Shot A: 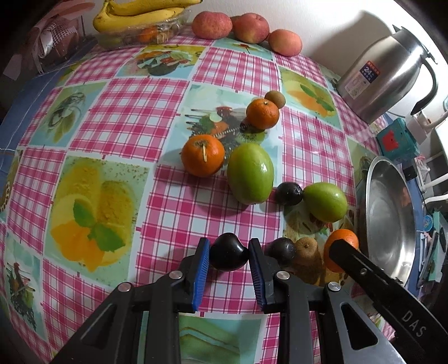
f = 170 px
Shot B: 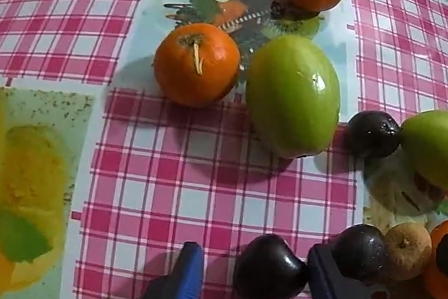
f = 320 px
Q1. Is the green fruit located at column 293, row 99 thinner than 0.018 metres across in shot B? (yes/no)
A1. No

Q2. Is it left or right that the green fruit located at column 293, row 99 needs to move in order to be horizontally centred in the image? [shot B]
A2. left

